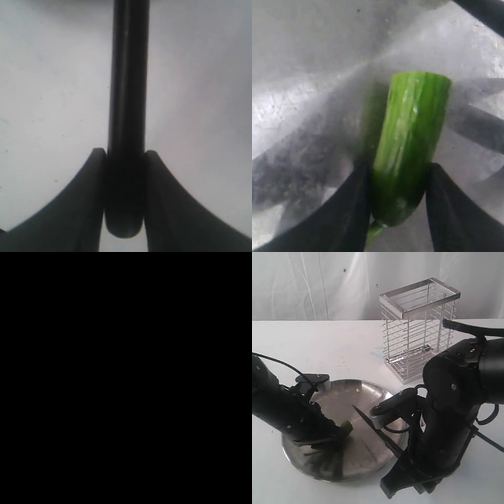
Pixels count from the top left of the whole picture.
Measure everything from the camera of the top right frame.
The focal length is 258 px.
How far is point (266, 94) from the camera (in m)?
0.111
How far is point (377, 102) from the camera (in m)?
0.128
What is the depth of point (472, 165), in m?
0.148
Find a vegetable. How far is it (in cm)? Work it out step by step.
Pixel: (409, 147)
Opposite edges: (390, 226), (423, 71)
Span in pixels = √((423 − 390)² + (226 − 71)²) = 158 px
True span ≈ 6.4 cm
Distance from the camera = focal length × true span / span in pixels = 258 × 6.4 / 158 = 10.5 cm
